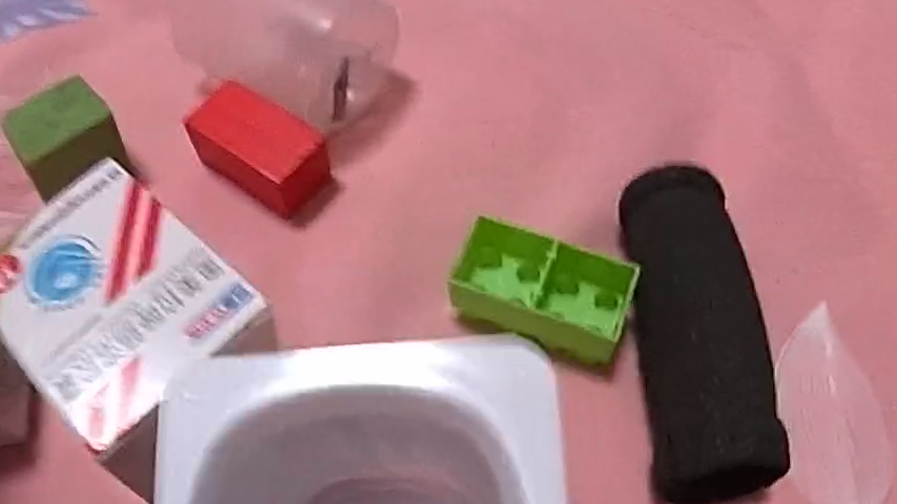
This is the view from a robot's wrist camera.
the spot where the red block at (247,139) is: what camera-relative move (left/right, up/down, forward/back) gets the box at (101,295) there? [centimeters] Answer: 1.9 right, 4.7 up, 5.2 forward
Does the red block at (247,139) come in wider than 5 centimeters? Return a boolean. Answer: false
